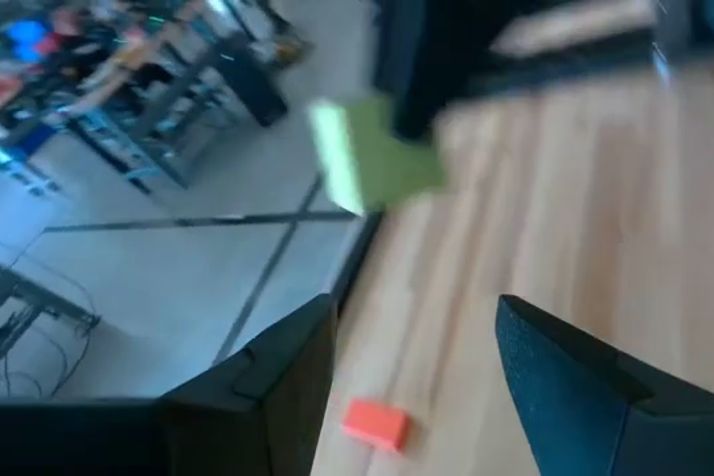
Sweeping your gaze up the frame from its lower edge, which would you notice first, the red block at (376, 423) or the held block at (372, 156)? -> the red block
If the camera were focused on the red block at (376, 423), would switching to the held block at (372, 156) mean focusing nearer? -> yes
